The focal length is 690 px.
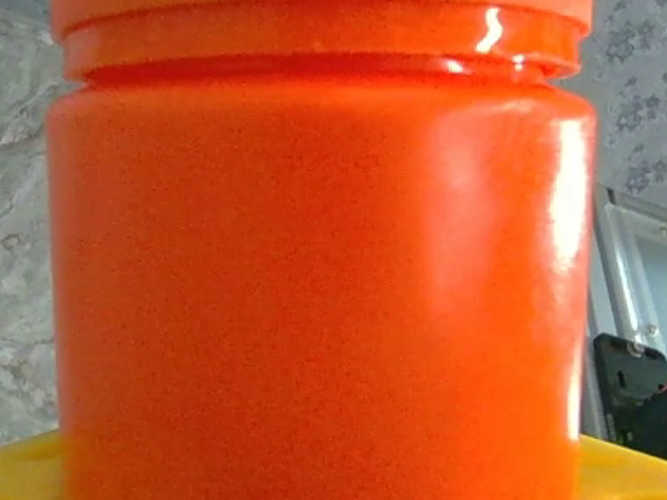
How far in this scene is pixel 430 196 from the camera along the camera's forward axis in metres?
0.048

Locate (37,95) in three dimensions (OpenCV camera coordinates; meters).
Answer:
(-0.248, -0.129, 0.556)

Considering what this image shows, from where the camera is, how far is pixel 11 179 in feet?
1.632

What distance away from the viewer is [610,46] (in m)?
0.648

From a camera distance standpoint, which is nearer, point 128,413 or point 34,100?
point 128,413

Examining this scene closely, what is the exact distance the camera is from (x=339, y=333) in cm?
4.9

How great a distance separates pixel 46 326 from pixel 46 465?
0.404 metres

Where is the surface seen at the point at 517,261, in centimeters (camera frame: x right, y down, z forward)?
(1.4, 0.1, 5.2)

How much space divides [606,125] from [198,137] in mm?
739

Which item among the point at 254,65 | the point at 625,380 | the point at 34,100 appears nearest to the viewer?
the point at 254,65

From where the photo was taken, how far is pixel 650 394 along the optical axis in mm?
591

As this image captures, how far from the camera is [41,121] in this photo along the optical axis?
1.778ft

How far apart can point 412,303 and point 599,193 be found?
0.776m

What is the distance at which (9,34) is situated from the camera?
1.932 ft

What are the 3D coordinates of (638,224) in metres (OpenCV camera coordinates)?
(0.329, -0.028, 0.753)

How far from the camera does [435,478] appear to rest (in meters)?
0.052

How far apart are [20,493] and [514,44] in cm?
6.0

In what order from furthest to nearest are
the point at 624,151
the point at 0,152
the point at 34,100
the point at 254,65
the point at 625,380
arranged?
the point at 624,151
the point at 625,380
the point at 34,100
the point at 0,152
the point at 254,65

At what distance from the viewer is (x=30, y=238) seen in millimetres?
474

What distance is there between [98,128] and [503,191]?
0.100 feet

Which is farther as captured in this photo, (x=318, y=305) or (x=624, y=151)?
(x=624, y=151)

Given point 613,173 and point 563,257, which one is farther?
point 613,173
